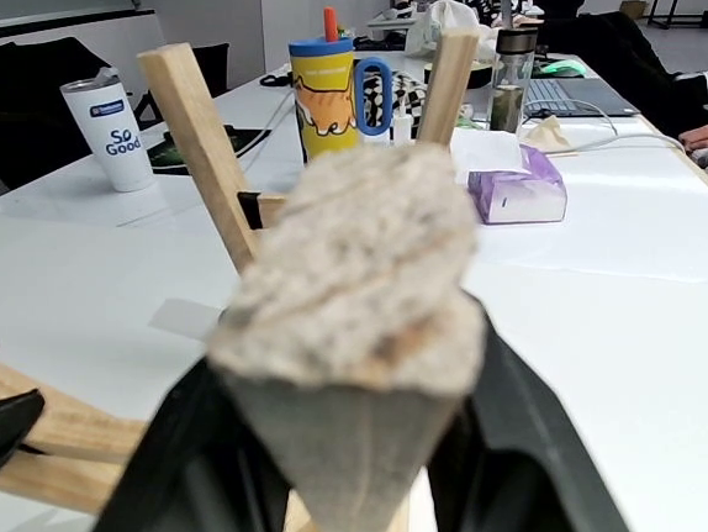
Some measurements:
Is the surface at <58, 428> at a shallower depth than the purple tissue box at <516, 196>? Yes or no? Yes
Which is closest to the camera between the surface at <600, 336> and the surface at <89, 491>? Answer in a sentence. Between the surface at <600, 336> and the surface at <89, 491>, the one that comes first in depth is the surface at <89, 491>.
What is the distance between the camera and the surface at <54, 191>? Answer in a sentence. In camera coordinates, the surface at <54, 191> has a depth of 0.675 metres.
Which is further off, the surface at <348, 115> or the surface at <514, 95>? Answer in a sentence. Depth comparison of the surface at <348, 115> and the surface at <514, 95>: the farther is the surface at <514, 95>.
